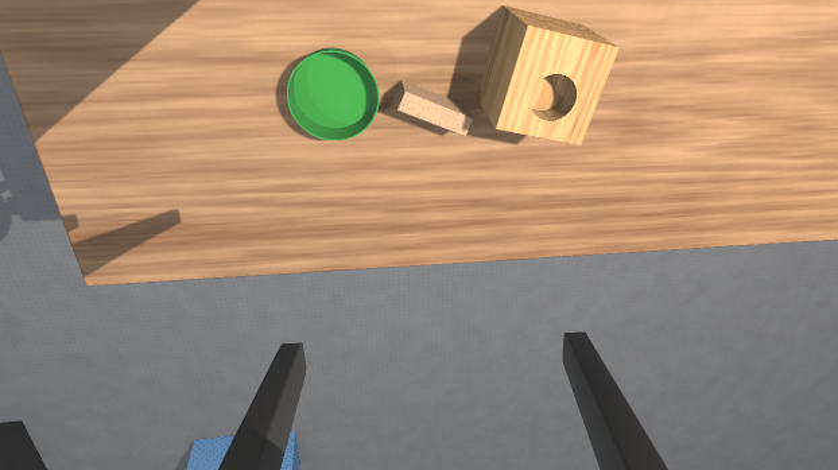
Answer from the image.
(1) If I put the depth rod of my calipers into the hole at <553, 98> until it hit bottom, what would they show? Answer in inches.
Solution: 0.8
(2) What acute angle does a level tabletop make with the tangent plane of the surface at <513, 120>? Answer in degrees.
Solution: 0
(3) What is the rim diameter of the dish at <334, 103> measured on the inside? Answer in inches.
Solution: 2.4
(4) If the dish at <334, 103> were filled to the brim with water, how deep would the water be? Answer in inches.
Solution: 0.7
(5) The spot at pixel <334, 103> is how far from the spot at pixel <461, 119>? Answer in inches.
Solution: 3.7
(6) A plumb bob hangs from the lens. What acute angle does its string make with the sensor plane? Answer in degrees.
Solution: 59
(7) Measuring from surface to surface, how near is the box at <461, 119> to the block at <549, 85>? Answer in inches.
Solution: 0.4
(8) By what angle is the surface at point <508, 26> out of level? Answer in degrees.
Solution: 90
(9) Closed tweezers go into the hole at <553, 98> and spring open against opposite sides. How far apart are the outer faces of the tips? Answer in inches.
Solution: 1.2
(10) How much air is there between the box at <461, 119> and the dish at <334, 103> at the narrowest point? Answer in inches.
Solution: 0.5
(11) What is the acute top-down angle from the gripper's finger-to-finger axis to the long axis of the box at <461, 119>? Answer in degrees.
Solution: 26
